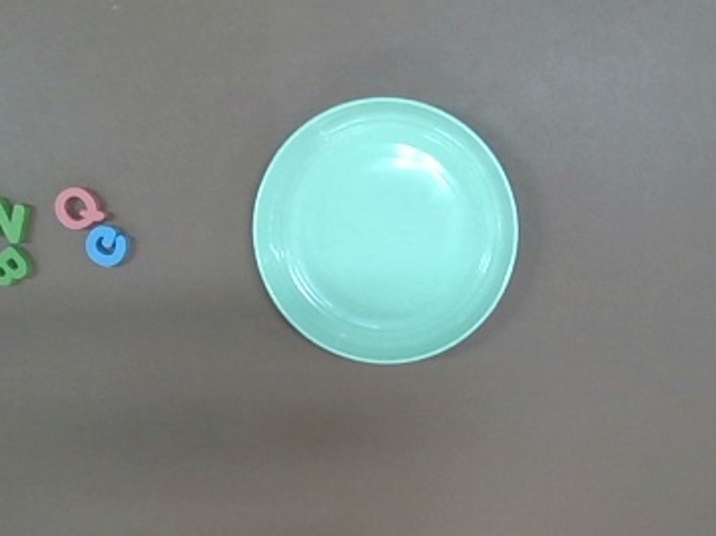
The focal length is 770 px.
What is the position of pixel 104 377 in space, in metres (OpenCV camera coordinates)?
(-0.207, 0.091, 0.645)

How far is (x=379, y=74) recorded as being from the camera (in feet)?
1.955

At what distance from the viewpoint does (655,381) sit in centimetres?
59.8

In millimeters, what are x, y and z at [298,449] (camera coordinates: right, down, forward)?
(-49, 151, 635)

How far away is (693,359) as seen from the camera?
1.944ft

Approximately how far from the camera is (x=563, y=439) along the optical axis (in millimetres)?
610

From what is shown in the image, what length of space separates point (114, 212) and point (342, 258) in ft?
0.599

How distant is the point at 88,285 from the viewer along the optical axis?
0.638 m

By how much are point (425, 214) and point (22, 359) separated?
0.351 meters

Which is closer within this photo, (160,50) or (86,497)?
(160,50)

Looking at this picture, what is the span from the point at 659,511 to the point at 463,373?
20.3 centimetres

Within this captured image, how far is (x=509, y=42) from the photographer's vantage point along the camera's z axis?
1.913 ft

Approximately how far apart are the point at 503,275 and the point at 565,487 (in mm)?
190

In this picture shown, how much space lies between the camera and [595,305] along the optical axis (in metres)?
0.596

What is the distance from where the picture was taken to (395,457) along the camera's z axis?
62.7cm

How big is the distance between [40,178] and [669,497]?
567mm

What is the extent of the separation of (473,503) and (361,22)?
0.389 m

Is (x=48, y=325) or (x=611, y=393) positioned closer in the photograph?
(x=611, y=393)

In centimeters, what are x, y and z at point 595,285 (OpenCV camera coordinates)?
(18.7, 1.4, 59.5)

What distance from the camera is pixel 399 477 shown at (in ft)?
2.061

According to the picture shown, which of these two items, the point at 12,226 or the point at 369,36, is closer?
the point at 369,36
